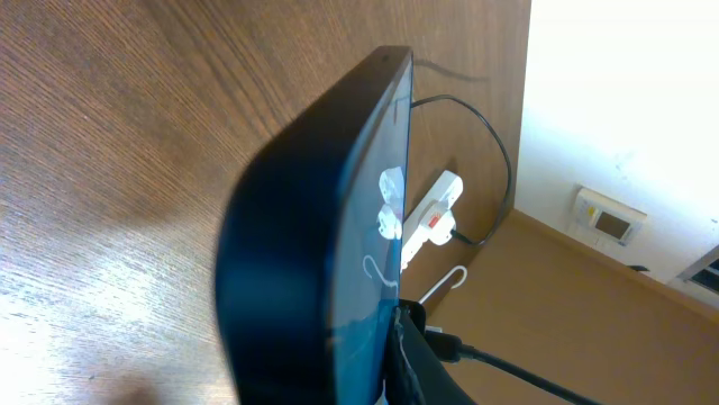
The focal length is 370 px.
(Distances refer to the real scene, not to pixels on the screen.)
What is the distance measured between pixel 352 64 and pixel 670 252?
77.4 centimetres

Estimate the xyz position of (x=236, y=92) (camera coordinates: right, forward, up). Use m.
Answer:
(-0.090, 0.265, 0.080)

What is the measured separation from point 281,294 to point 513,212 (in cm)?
105.6

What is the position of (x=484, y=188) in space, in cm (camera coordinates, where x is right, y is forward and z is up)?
(25.5, 74.7, 3.0)

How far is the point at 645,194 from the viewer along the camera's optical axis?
0.642 meters

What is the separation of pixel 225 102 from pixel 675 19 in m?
0.491

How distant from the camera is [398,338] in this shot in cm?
7.7

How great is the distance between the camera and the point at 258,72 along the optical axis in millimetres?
270

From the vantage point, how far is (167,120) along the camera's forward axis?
24.1 centimetres

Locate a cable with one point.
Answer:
(448, 342)

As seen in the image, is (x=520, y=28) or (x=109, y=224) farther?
(x=520, y=28)

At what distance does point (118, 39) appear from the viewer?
20.1 cm

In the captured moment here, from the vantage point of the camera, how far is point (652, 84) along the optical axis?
1.578 feet

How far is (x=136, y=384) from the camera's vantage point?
0.334 m

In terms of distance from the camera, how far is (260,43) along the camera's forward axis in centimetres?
25.9

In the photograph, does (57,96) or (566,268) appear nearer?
(57,96)

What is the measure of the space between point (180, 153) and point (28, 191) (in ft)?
0.280

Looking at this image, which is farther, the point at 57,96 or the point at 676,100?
the point at 676,100
